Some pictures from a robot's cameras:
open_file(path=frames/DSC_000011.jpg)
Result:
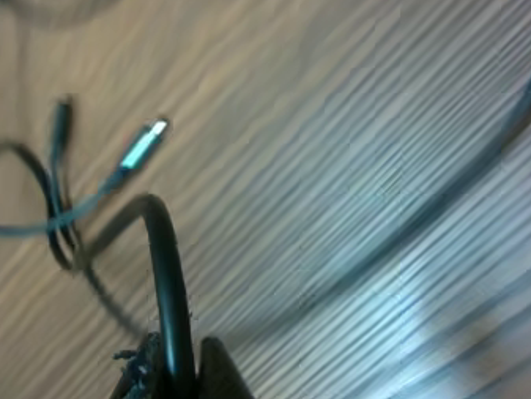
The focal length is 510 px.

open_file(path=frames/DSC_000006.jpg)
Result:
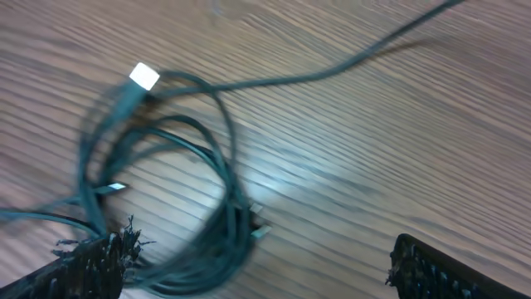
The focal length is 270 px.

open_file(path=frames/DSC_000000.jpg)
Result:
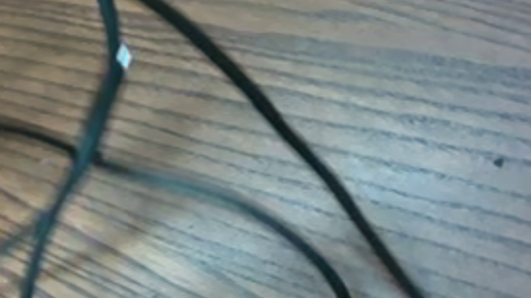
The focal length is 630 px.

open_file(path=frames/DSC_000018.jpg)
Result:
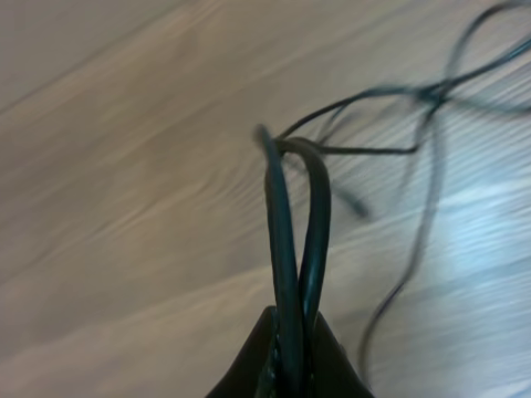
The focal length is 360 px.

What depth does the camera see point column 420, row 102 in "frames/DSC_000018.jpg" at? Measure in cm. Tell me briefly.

Somewhere near 34.7 centimeters.

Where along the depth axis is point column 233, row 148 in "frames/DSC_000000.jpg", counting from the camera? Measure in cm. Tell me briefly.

Roughly 26.7 centimeters.

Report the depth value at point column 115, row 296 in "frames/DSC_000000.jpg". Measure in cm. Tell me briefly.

26.0 centimeters or so.

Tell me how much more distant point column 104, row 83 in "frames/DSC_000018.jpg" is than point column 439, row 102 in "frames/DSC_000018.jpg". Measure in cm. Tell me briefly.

19.5 centimeters, approximately.

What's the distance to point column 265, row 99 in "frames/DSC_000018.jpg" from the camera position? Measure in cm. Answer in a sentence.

It's roughly 42.0 centimeters from the lens.

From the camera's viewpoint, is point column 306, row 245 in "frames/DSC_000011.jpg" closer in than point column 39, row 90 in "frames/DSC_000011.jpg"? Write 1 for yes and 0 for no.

1

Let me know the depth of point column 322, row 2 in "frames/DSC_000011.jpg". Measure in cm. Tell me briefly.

20.7 centimeters, roughly.

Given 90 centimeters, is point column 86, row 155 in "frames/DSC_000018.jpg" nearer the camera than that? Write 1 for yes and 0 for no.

1

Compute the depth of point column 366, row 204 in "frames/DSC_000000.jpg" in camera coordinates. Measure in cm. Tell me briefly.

About 25.9 centimeters.

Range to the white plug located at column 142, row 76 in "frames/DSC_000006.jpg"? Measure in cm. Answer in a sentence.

The depth is 21.8 centimeters.

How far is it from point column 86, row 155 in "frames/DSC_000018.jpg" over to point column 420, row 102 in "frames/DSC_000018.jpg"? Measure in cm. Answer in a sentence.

I'd say 44.0 centimeters.

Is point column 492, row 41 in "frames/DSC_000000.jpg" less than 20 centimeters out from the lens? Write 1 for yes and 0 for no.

0

